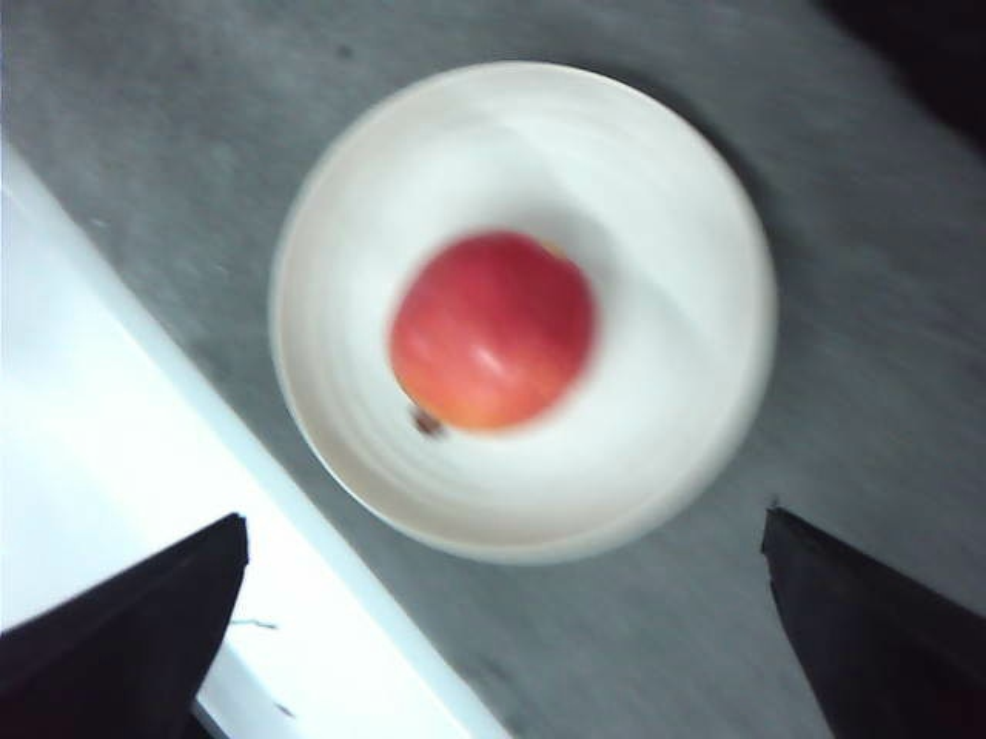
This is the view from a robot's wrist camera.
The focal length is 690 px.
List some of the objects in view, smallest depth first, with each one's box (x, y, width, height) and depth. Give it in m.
- red apple: [390, 231, 205, 199], 0.230 m
- white bowl: [271, 62, 505, 500], 0.277 m

